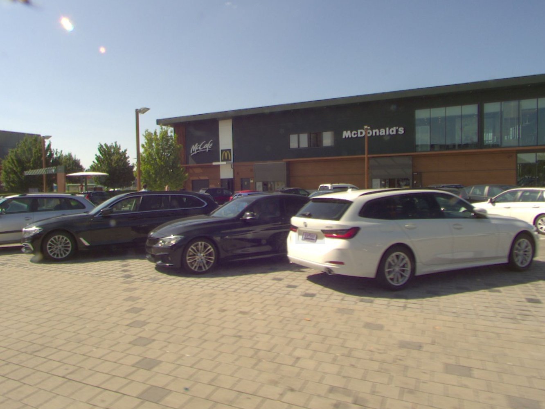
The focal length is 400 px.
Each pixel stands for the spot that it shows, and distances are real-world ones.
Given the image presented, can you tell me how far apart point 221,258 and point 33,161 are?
32.9 metres

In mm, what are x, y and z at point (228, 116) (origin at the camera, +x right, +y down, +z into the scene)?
(-4749, -8978, 42358)

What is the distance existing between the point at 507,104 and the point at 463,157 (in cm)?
522

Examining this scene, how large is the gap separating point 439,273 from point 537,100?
113 feet

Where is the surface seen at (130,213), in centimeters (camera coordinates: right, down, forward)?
(-336, 21, 925)

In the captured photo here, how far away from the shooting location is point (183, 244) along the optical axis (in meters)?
7.09

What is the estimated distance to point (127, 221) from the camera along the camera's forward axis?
9238 millimetres

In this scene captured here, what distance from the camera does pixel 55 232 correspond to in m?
8.54

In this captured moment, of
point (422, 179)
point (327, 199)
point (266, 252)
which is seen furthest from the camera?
point (422, 179)

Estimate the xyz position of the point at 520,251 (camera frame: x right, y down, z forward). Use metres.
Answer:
(4.24, 0.78, 7.35)

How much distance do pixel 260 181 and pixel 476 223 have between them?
35.6m

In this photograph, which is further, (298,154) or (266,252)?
(298,154)

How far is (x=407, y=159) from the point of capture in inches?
1444

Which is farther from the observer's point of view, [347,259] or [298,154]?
[298,154]

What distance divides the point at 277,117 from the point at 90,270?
36248 millimetres

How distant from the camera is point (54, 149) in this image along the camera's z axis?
3507 centimetres

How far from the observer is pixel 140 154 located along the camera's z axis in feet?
73.5

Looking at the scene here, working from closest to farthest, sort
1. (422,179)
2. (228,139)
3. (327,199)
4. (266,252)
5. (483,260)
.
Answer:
(327,199) → (483,260) → (266,252) → (422,179) → (228,139)

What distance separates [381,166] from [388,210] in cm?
3244

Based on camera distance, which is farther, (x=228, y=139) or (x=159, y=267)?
(x=228, y=139)

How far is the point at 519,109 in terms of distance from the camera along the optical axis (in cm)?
3456

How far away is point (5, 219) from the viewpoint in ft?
32.9

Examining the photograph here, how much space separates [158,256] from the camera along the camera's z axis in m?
7.24
